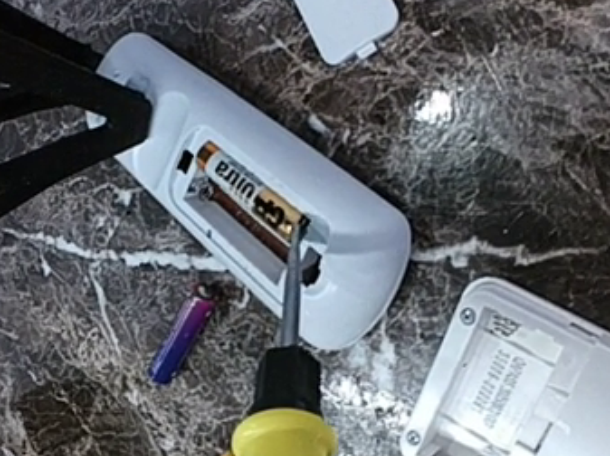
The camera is 6.0 in above the table.
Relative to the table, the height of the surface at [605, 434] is 0.6 in.
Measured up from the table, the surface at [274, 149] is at 0.6 in.
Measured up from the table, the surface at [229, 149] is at 0.8 in.
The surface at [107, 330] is 0.0 in above the table.
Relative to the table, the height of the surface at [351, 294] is 0.6 in.
